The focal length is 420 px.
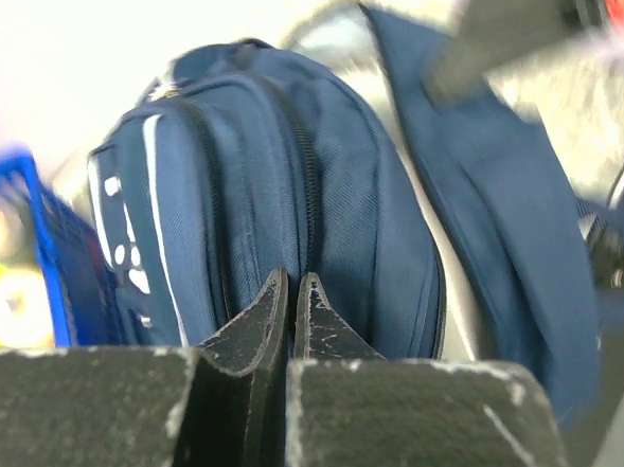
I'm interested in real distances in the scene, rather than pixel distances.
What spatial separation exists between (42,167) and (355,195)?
673mm

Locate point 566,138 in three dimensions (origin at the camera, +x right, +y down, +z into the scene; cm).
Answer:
(39.8, -14.9, 63.8)

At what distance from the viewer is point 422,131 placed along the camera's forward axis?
0.754 feet

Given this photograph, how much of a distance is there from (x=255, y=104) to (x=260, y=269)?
0.065 m

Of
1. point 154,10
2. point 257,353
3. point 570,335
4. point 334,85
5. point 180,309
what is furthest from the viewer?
point 154,10

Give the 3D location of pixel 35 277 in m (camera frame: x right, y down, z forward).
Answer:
(-0.301, 0.048, 0.450)

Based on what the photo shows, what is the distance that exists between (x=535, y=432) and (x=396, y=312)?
0.132 metres

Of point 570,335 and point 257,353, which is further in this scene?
point 570,335

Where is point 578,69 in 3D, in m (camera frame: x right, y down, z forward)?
(0.444, -0.273, 0.676)

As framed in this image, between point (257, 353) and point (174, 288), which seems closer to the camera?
point (257, 353)

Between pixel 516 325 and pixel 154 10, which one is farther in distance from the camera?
pixel 154 10

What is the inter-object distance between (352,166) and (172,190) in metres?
0.070

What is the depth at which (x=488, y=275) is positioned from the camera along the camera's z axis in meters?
0.212

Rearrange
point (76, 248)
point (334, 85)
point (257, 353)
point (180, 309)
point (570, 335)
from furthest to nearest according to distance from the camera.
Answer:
1. point (76, 248)
2. point (570, 335)
3. point (334, 85)
4. point (180, 309)
5. point (257, 353)

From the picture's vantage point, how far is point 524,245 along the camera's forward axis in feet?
0.697

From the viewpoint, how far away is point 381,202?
0.165 meters

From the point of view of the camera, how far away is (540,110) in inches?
25.92

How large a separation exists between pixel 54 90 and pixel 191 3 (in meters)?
0.279

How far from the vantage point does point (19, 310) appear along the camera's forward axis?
413 millimetres

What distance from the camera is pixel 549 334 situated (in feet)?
0.676

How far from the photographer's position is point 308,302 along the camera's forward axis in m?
0.109

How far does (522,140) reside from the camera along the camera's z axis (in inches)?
9.10

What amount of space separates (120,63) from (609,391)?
0.852m
